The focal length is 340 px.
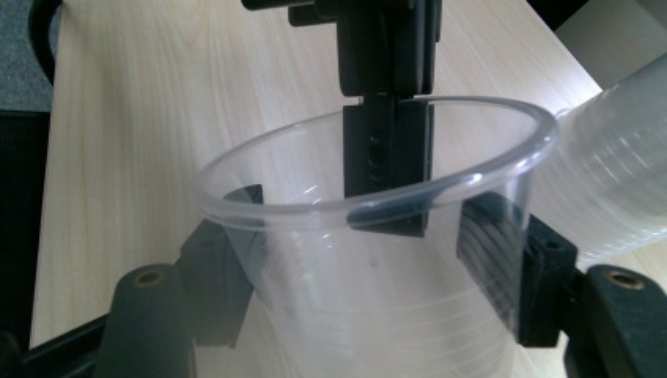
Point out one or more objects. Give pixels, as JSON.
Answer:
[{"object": "clear plastic cup", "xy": [378, 315]}]

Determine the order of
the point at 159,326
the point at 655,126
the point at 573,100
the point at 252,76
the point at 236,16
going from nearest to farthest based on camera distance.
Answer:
the point at 159,326, the point at 655,126, the point at 252,76, the point at 236,16, the point at 573,100

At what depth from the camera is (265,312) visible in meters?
0.16

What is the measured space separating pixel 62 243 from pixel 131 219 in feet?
0.09

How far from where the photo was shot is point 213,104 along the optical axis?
212 millimetres

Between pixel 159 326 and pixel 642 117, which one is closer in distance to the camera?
pixel 159 326

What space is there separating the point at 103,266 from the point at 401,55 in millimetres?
146

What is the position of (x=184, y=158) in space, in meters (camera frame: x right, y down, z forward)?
(-0.081, -0.016, 0.186)

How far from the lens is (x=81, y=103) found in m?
0.18

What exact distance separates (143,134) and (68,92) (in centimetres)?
4.5

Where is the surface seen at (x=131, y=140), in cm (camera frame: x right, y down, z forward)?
(-10.6, -2.5, 18.0)

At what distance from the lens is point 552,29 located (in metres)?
1.23

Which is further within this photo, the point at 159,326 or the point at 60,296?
the point at 60,296

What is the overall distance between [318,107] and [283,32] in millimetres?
82

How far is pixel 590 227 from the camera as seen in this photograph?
14.8 cm

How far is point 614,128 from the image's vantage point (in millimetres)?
135

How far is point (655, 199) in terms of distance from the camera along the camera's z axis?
132mm

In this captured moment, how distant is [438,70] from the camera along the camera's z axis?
33.3cm
